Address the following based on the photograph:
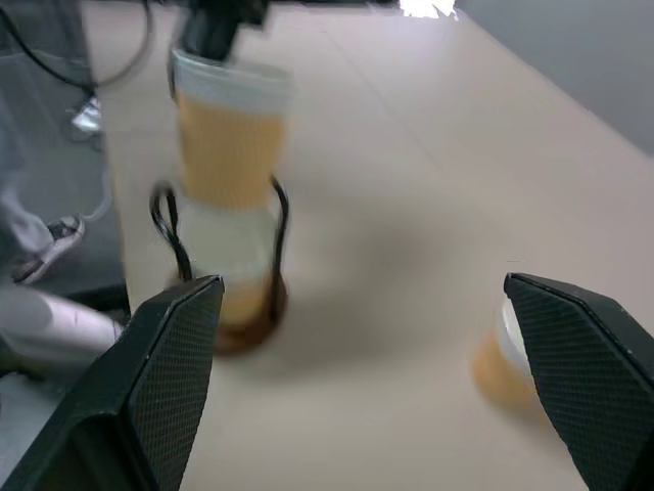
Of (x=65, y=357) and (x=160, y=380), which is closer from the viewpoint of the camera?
(x=160, y=380)

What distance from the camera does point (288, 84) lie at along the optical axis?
216 millimetres

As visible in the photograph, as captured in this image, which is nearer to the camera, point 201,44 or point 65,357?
point 201,44

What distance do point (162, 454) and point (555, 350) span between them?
0.250ft

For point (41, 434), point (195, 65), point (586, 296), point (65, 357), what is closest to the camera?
point (41, 434)

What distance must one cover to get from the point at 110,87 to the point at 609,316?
0.588 m

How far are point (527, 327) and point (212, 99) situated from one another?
18.2cm

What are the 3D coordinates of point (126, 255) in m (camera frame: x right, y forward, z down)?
(-0.179, 0.368, 0.009)

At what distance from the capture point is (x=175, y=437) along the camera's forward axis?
0.070 m

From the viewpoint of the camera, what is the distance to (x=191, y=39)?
0.782 feet

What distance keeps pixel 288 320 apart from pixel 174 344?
28.4cm

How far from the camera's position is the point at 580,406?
0.240ft

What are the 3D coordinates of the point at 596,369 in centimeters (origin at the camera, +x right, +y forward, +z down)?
(4.7, 6.9, 2.1)

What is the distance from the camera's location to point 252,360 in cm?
32.4

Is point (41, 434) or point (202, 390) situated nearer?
point (41, 434)

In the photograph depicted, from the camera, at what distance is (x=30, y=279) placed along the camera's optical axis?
1122 millimetres

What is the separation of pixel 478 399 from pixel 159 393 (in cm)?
33.0

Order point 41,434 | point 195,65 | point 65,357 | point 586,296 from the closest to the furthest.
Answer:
point 41,434 → point 586,296 → point 195,65 → point 65,357

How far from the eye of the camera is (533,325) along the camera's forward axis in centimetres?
9.1

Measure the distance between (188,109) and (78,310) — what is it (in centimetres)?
41.5

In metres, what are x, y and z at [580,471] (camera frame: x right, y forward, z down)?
(0.047, 0.073, 0.041)

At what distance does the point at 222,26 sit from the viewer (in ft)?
0.788

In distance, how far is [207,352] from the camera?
0.090m
